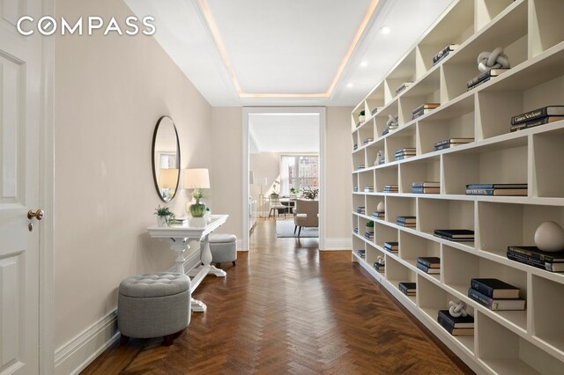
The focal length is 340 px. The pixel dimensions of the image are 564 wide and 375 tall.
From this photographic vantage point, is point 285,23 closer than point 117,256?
No

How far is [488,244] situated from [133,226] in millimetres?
2757

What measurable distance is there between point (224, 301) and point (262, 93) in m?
3.62

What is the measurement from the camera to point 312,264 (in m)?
5.12

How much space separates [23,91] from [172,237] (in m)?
1.73

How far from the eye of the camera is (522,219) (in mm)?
2033

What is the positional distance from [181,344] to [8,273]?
4.38 feet

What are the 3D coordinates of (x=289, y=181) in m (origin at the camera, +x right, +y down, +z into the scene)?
(0.33, -0.25, 14.78)

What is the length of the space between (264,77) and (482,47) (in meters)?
3.29

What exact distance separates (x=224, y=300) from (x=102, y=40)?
260 cm

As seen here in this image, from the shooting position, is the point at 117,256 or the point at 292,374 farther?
the point at 117,256

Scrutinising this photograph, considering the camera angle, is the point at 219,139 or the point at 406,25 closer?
the point at 406,25

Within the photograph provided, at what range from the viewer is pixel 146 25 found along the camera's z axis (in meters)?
3.17

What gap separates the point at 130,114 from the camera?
9.65 ft

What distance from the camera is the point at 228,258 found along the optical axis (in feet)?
16.1

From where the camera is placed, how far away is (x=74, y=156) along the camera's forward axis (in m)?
2.16

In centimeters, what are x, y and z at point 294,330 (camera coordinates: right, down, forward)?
(10, 117, 276)

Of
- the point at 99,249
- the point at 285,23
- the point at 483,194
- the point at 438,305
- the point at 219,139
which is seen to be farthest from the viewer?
the point at 219,139

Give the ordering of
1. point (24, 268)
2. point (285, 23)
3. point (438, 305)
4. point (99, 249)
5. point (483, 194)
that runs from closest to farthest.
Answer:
1. point (24, 268)
2. point (483, 194)
3. point (99, 249)
4. point (438, 305)
5. point (285, 23)

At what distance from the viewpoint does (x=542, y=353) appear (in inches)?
73.4

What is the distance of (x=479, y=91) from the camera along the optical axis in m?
2.05

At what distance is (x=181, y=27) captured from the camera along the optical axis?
3270 mm

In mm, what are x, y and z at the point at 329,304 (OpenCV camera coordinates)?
(475, 1177, 3396)
